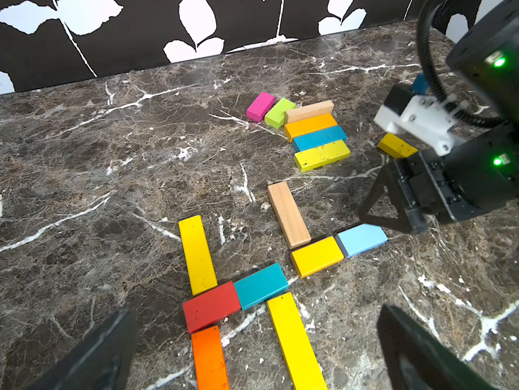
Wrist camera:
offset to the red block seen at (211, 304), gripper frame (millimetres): 47 to the left, 156 down, 124 forward
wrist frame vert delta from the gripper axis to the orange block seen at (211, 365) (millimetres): 182 down
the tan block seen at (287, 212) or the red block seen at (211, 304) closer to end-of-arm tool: red block
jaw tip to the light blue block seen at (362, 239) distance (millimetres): 270
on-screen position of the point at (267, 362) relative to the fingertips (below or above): below
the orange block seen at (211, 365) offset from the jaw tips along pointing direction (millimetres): 80
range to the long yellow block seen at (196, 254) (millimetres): 309
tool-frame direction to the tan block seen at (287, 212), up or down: down
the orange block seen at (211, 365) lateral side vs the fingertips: left
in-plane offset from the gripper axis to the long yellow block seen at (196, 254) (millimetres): 71 to the left, 132 down
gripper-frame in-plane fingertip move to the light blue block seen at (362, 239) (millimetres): 141 to the right, 127 down
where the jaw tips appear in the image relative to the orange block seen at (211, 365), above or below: above
